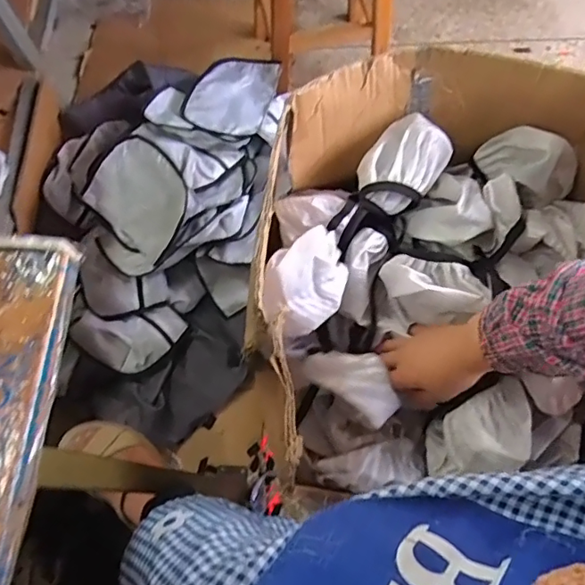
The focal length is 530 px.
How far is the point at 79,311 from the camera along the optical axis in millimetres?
1000

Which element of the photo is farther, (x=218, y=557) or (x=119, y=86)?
(x=119, y=86)

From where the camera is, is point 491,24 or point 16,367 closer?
point 16,367

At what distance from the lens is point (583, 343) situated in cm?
39.8

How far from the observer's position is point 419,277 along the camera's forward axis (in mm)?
573

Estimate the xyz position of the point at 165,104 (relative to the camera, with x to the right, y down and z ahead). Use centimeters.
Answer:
(-26.1, -38.6, 108.0)

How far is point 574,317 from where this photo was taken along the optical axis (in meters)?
0.40

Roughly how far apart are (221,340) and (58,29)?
1.00m

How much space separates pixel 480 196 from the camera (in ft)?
1.97

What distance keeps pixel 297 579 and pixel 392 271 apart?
0.37 m

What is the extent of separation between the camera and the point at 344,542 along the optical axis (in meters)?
0.32

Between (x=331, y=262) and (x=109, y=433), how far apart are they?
43.9cm

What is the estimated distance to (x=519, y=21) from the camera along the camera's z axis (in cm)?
128.0

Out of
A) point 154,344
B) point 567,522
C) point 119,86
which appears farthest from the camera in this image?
point 119,86

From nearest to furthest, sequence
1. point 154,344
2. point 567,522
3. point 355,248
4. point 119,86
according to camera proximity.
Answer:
point 567,522 → point 355,248 → point 154,344 → point 119,86

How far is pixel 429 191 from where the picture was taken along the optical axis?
0.65 metres

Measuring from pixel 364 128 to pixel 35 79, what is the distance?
32.82 inches

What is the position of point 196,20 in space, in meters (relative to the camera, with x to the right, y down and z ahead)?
(-0.249, -0.707, 1.363)

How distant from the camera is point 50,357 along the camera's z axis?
0.23 m

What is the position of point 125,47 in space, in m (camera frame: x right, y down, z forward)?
(-0.438, -0.641, 1.374)

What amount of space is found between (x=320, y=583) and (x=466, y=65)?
0.53m

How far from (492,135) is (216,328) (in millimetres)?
586
